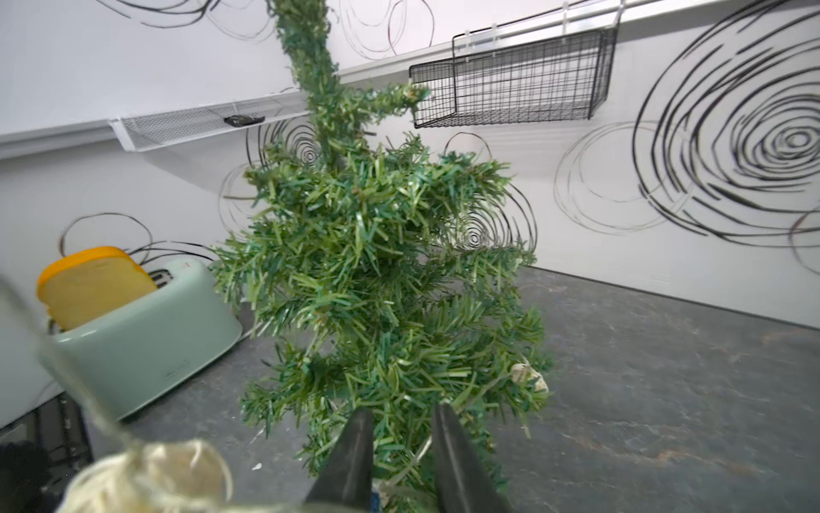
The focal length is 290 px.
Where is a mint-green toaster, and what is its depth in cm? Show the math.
Location: (141, 348)
Endpoints: (128, 303), (180, 382)
Size in the image = √((180 − 128)² + (382 − 303)²) = 95 px
Physical size ≈ 14.9 cm
Depth = focal length × physical size / size in the image = 290 × 14.9 / 95 = 45.5 cm
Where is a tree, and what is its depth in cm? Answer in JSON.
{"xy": [382, 357], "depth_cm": 14.2}
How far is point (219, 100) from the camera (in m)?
0.64
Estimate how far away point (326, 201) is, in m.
0.16
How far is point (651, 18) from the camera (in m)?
0.41
